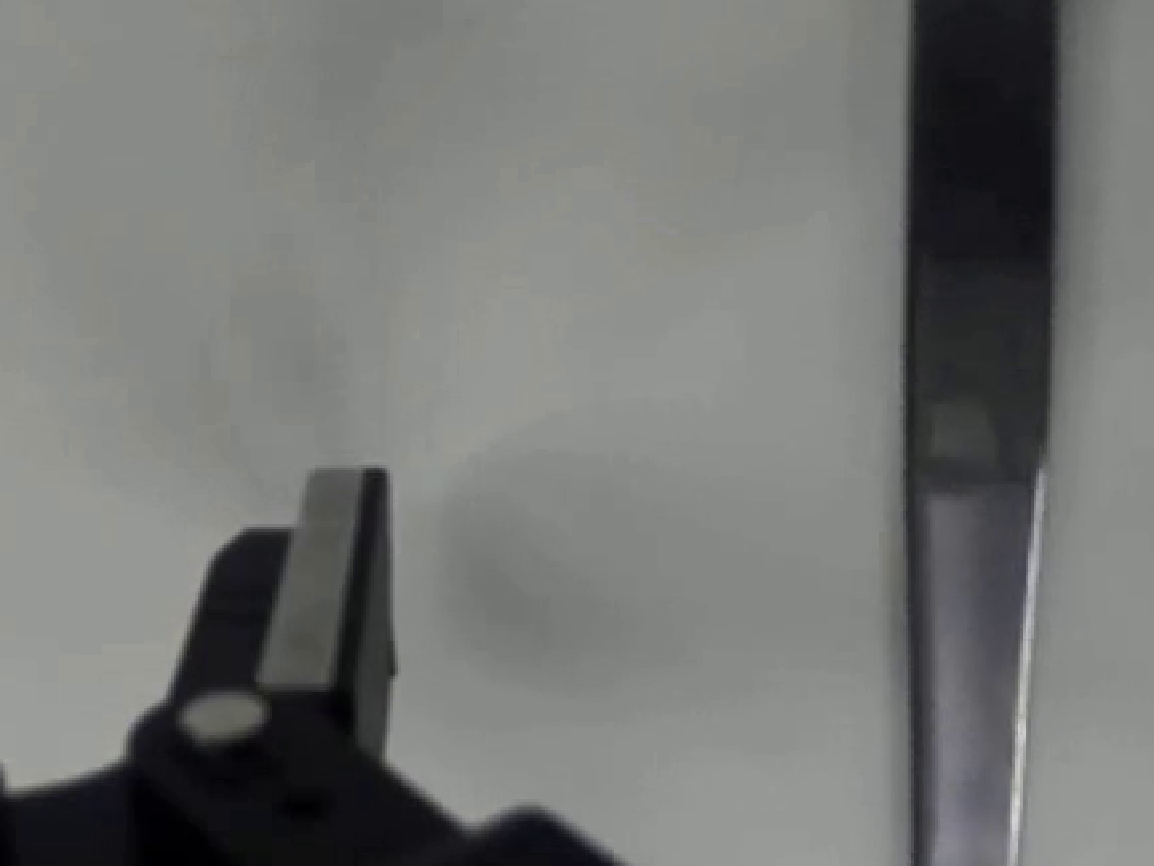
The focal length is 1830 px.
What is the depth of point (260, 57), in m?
0.152
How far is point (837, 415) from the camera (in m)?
0.154
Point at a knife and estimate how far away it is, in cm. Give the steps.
Position in the image: (979, 362)
Edge pixels: (903, 385), (1050, 388)
Size in pixels = √((1050 - 903)² + (388 - 385)²) = 147 px
Actual size ≈ 1.2 cm
Depth = focal length · actual size / size in pixels = 1830 · 1.2 / 147 = 14.9 cm
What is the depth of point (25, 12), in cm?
15.5
